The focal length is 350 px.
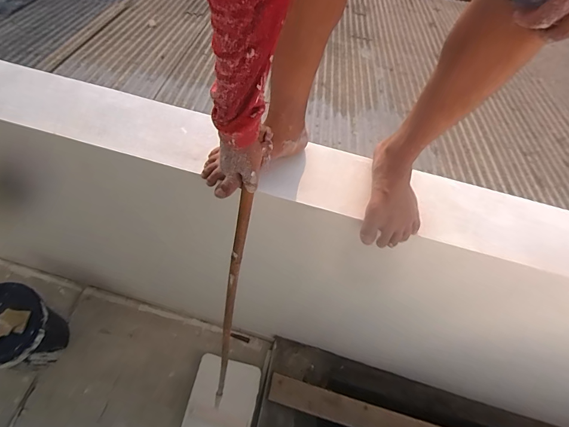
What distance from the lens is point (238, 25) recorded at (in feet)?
1.113

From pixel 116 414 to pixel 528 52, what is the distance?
5.814 ft

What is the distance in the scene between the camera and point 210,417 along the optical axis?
144.2 cm

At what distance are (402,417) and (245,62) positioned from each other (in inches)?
68.61

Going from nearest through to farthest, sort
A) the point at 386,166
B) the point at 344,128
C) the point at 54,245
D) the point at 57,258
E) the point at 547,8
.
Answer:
the point at 547,8 < the point at 386,166 < the point at 54,245 < the point at 57,258 < the point at 344,128

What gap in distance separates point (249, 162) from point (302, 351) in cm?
134.5

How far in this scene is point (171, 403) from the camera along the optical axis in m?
1.517

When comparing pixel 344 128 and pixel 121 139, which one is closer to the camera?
pixel 121 139

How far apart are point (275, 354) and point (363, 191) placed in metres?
1.162

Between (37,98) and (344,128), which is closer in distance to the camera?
(37,98)

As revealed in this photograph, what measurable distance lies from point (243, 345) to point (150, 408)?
0.483m

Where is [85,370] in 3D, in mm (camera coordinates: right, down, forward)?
(-906, 715, 1506)

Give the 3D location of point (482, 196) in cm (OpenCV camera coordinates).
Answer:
(39.6, -3.4, 74.6)

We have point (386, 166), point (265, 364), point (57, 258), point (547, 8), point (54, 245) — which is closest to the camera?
point (547, 8)

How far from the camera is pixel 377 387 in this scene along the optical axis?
1752 mm

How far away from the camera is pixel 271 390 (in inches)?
58.73

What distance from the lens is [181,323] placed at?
1681mm

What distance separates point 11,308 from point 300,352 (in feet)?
3.949

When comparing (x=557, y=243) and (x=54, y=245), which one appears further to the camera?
(x=54, y=245)

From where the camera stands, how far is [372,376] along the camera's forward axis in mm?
1786

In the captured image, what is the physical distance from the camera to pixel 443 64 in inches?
21.64

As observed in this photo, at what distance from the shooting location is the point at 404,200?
25.74 inches

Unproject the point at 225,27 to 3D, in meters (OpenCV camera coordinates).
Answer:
(-0.061, -0.189, 0.350)
